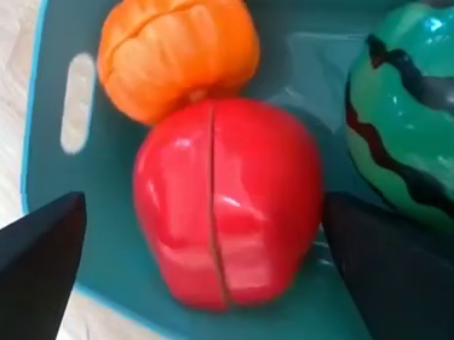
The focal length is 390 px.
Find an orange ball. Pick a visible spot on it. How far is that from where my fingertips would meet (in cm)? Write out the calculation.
Where the fingertips would meet: at (209, 212), depth ~ 11.0 cm
Orange ball: at (178, 42), depth ~ 11.2 cm
Ahead = object depth - fingertip depth = 11.2 - 11.0 = 0.2 cm
Right of the fingertips ~ -0.8 cm
Down from the fingertips ~ -4.8 cm
Straight-line distance = sqrt(ahead**2 + right**2 + down**2) = sqrt(0.2**2 + (-0.8)**2 + (-4.8)**2) = 4.9 cm
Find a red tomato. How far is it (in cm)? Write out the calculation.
Pixel: (227, 182)
Opposite edges: (220, 100), (238, 304)
Span in the image = sqrt((238 - 220)**2 + (304 - 100)**2) = 205 px
Actual span ~ 5.5 cm
Depth = focal length * actual span / span in the image = 390 * 5.5 / 205 = 10.5 cm
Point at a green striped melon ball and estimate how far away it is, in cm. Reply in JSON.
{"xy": [453, 84], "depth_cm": 6.8}
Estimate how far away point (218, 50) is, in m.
0.113
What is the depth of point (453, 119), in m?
0.068
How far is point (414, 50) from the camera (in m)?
0.073
